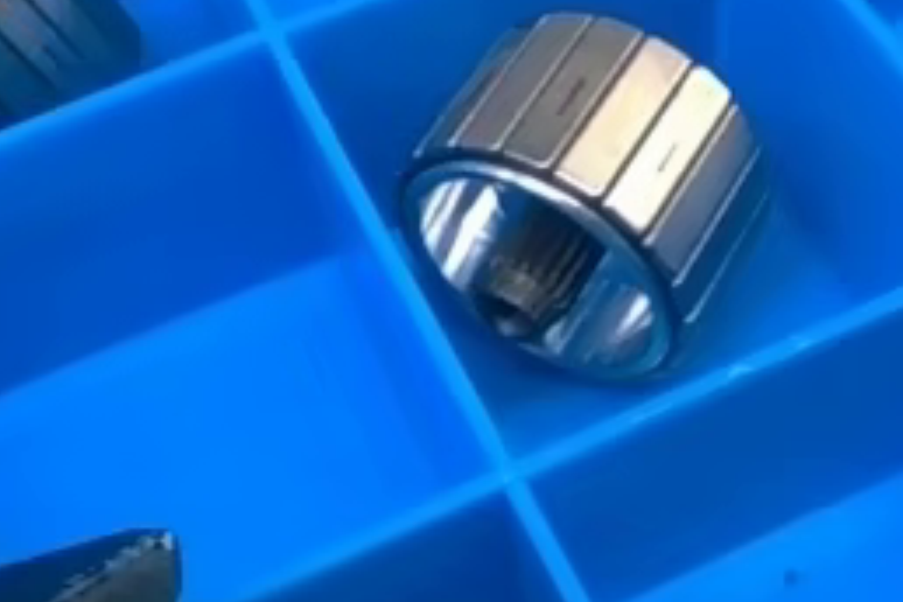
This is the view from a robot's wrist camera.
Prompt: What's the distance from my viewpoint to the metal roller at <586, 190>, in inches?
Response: 5.2

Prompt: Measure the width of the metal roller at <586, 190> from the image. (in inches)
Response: 1.3

